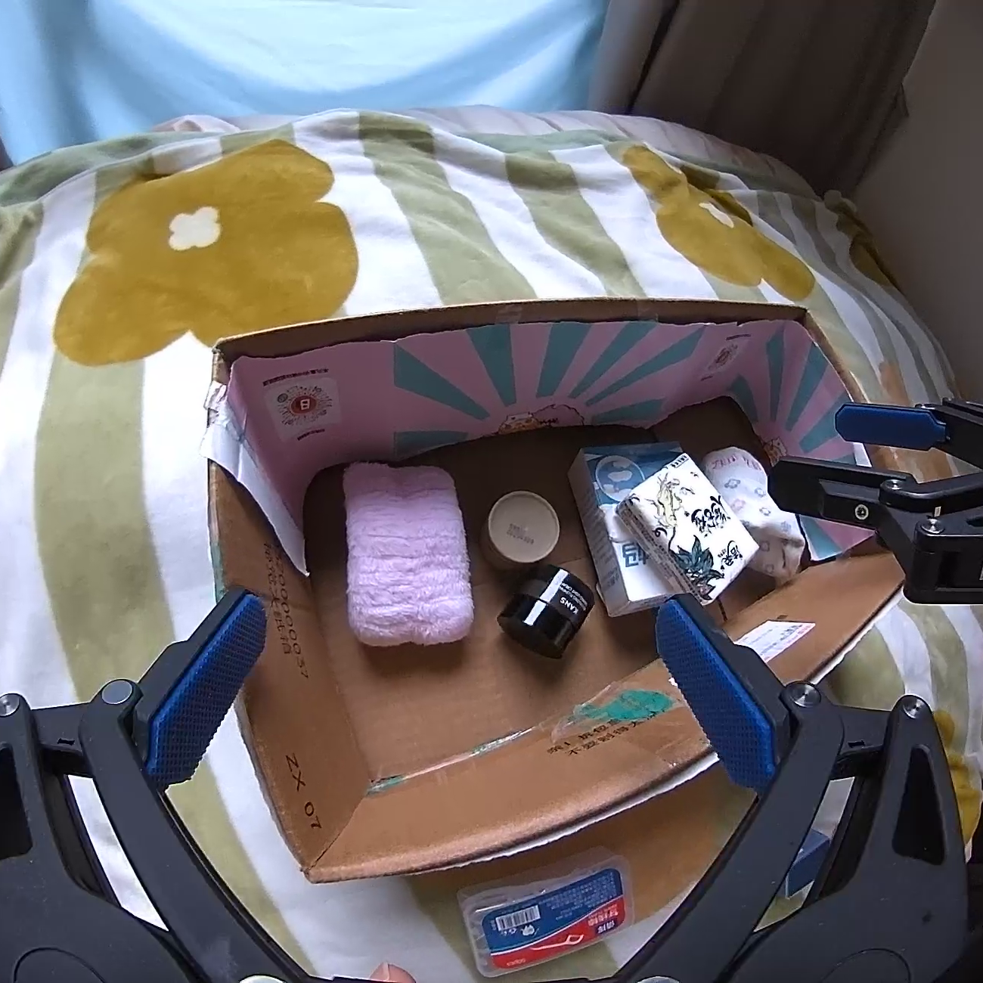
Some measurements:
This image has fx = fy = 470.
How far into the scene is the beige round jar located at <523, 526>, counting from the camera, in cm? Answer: 21.4
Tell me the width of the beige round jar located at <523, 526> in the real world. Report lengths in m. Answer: 0.035
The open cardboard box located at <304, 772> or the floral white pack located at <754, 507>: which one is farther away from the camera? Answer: floral white pack
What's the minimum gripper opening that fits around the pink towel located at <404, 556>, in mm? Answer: 51
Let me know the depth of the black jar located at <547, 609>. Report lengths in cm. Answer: 19.2
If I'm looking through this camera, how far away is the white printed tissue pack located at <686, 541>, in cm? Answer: 18.8
